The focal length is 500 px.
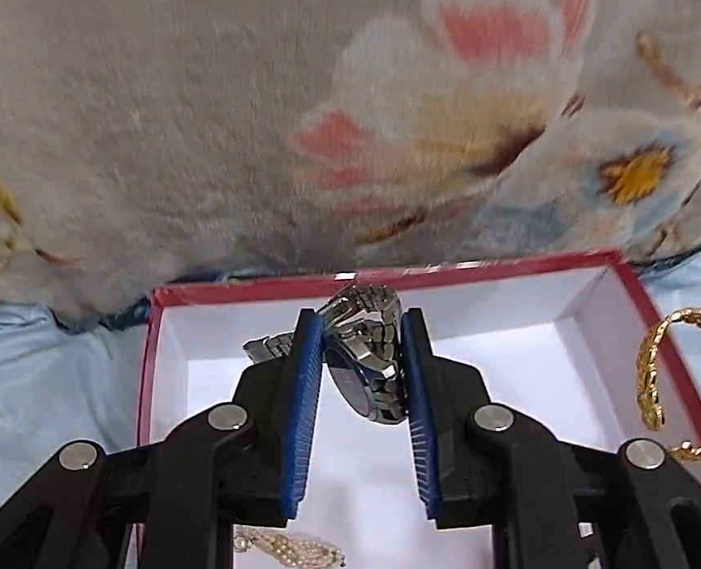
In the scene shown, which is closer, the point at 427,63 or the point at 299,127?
the point at 427,63

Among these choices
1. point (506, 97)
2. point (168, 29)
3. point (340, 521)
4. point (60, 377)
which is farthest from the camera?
point (60, 377)

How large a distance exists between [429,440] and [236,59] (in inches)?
8.69

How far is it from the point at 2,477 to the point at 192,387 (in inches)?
6.81

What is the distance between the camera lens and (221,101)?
255 millimetres

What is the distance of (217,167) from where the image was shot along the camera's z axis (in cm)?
29.6

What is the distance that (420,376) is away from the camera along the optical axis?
9.5cm

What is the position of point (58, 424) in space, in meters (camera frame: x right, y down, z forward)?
(-0.217, 0.115, 0.322)

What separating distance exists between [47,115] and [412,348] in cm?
26.3

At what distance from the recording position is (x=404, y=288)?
31.8 cm

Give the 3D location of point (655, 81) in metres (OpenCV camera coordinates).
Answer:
(0.205, -0.126, 0.267)

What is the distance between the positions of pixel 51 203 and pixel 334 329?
27.8cm

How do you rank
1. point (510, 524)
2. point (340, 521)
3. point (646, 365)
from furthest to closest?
1. point (340, 521)
2. point (646, 365)
3. point (510, 524)

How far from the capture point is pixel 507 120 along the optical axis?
28.5cm

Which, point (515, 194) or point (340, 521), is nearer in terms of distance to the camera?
point (340, 521)

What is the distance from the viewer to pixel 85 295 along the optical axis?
384 mm

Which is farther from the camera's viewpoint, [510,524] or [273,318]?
[273,318]

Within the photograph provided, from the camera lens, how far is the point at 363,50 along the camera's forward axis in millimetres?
235

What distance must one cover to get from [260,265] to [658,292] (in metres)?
0.364

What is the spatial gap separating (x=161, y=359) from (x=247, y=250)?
118 millimetres

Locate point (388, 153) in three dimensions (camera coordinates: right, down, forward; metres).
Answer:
(0.023, -0.080, 0.298)

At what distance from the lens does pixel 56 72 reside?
0.225 metres

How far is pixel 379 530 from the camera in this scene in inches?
11.56
